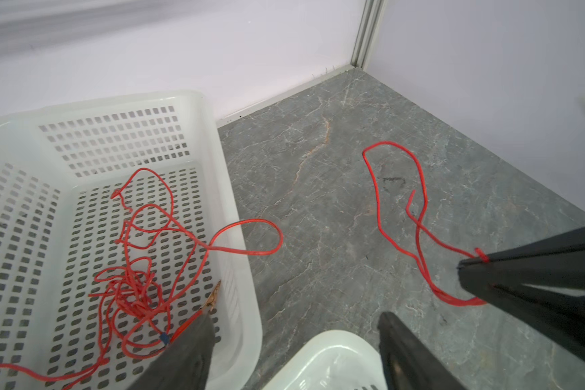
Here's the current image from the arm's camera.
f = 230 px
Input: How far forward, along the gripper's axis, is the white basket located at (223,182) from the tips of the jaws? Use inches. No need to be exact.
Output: Roughly 7 inches.
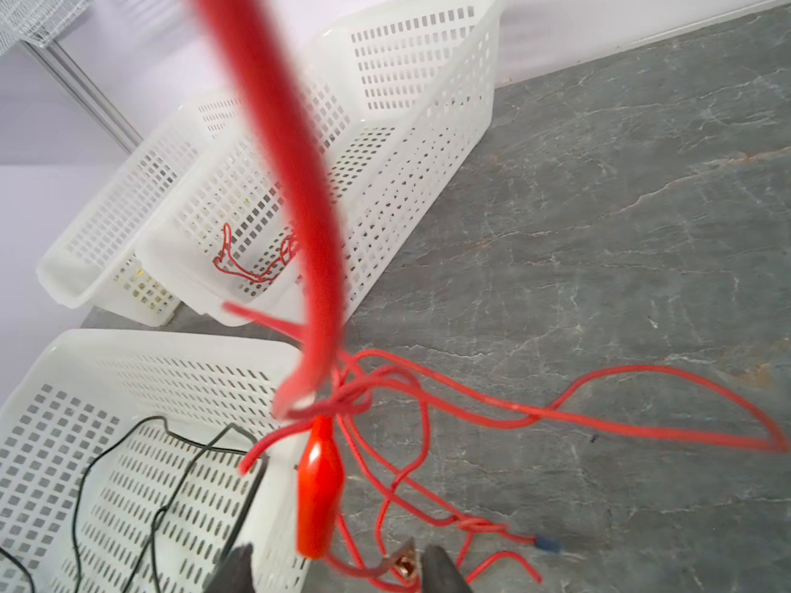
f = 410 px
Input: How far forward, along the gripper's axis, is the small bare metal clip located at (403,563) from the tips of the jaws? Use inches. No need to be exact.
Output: Roughly 4 inches.
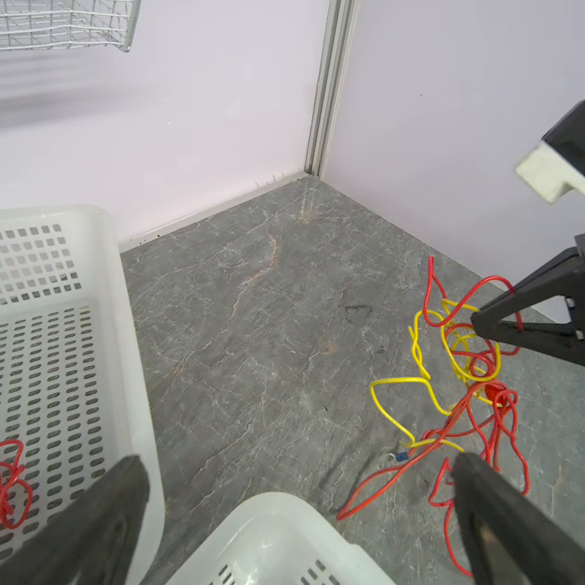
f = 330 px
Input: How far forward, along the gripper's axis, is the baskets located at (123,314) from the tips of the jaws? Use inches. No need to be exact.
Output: Roughly 7 inches.
